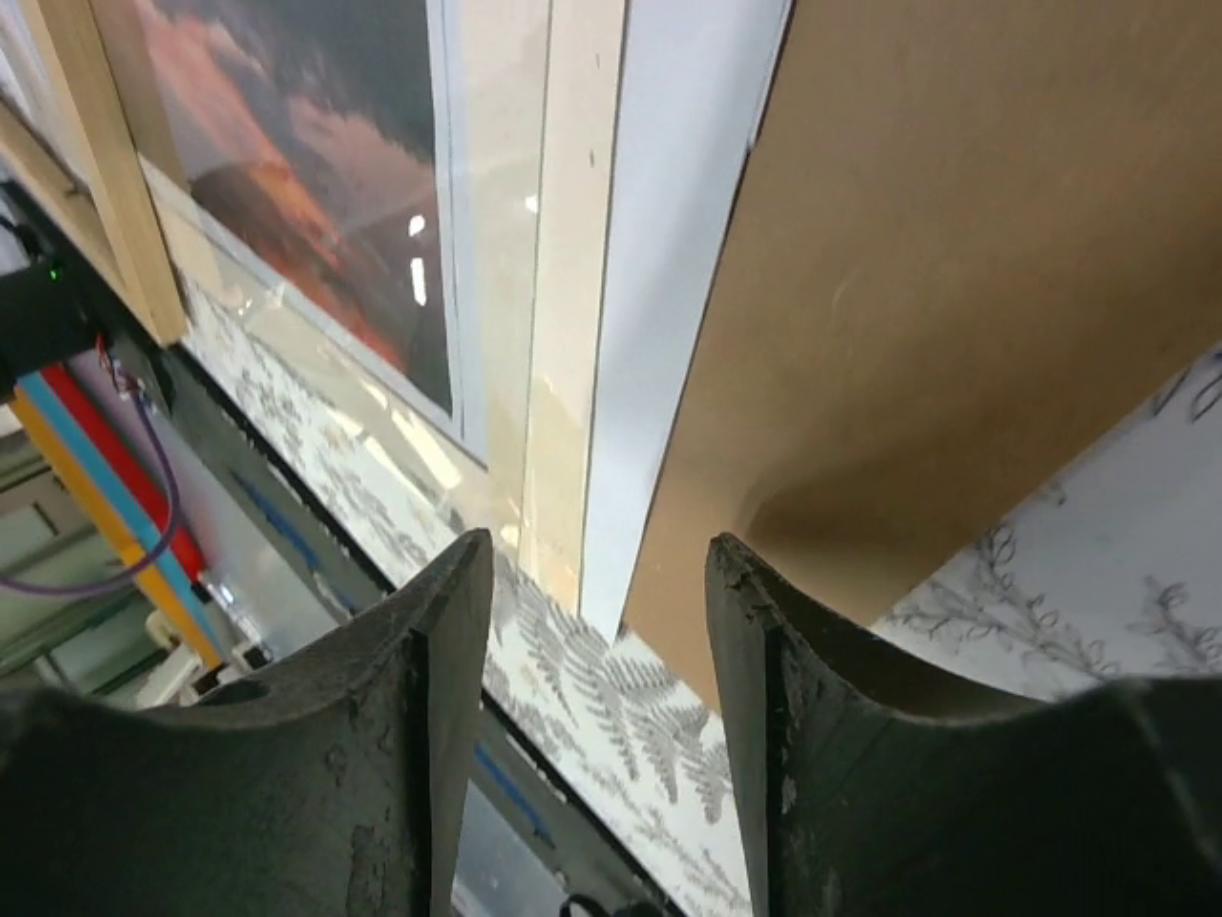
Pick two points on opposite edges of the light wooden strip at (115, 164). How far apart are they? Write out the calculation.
Actual span: about 2.1 cm
Endpoints: (88, 174), (137, 157)
Apparent span = sqrt((137 - 88)^2 + (174 - 157)^2) = 52 px
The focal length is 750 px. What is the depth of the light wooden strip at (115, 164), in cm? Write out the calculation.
Distance from the camera = focal length * actual span / apparent span = 750 * 2.1 / 52 = 30.3 cm
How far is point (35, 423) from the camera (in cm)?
75.8
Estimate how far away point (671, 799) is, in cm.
25.8
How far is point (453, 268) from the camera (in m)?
0.177
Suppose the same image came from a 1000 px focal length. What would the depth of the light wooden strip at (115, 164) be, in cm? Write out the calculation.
Distance from the camera = focal length * actual span / apparent span = 1000 * 2.1 / 52 = 40.4 cm
